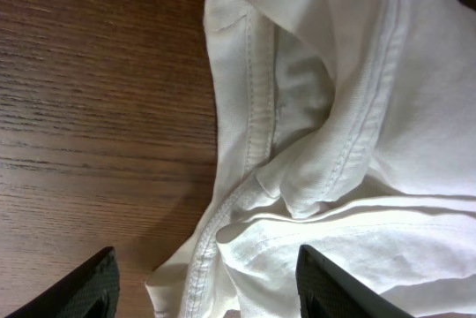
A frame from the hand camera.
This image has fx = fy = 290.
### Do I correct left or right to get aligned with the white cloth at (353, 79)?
right

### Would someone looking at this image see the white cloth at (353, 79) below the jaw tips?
no

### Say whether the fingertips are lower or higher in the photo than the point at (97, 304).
higher

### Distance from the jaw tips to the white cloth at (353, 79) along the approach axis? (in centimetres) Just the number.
1.1

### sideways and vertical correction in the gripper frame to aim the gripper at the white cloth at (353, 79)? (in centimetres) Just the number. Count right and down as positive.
[4.1, -5.7]

